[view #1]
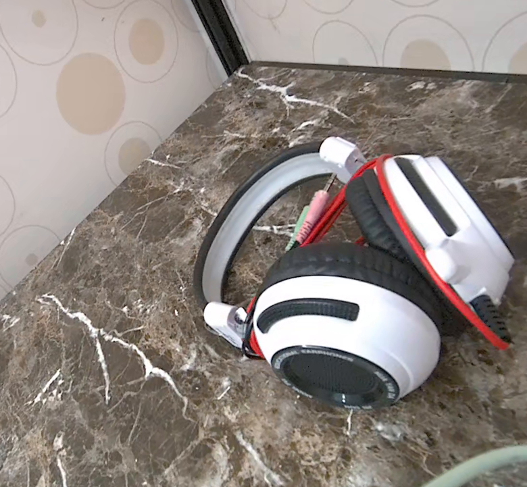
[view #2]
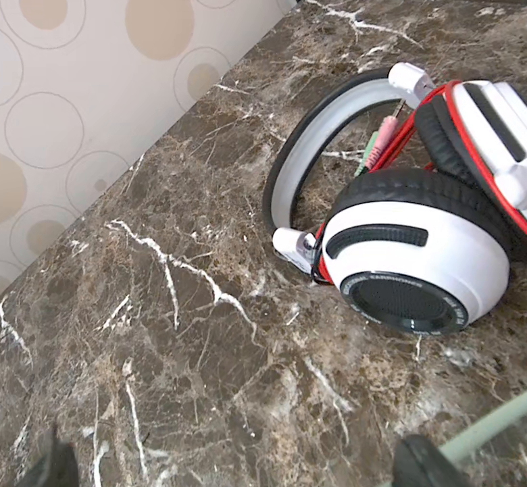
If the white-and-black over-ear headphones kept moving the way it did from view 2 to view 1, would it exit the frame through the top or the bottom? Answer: The bottom.
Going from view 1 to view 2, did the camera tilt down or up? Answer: Down.
